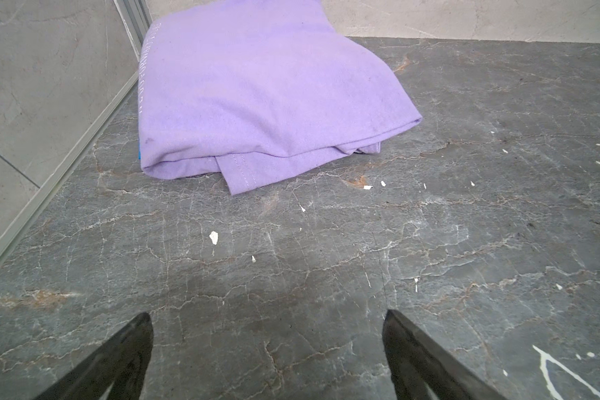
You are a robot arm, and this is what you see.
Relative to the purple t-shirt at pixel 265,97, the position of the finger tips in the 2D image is lower.
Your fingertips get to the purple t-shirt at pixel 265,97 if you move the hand 0.1 inches left, 2.8 inches up and 5.9 inches forward.
